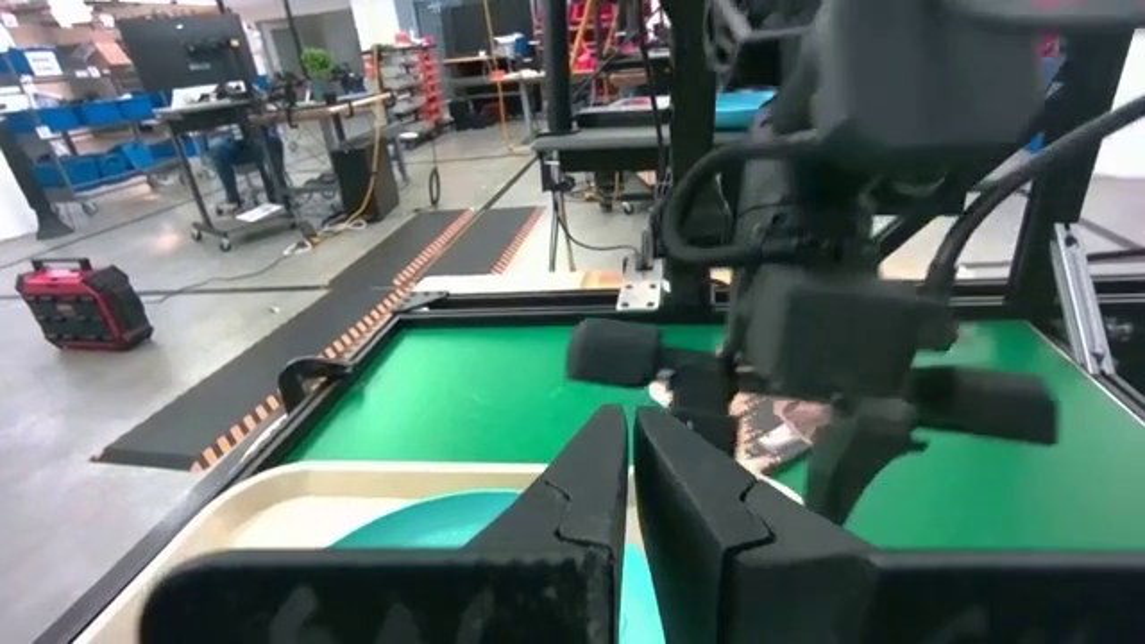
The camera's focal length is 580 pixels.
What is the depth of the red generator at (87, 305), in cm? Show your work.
Real span ~ 51.4 cm
Opposite edges: (29, 305), (142, 305)
Span in pixels = 142 - 29 = 113 px
Depth = focal length * real span / span in pixels = 580 * 51.4 / 113 = 263.8 cm
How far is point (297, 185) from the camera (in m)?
4.658
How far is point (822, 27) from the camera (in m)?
0.175
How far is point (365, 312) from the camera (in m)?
2.845
